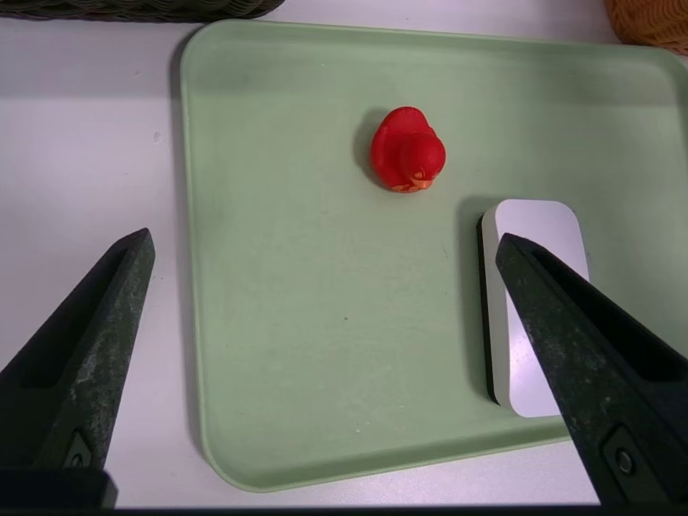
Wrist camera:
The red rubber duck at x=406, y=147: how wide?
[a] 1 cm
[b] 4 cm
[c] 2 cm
b
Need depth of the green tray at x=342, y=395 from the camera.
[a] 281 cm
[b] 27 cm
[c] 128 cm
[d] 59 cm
b
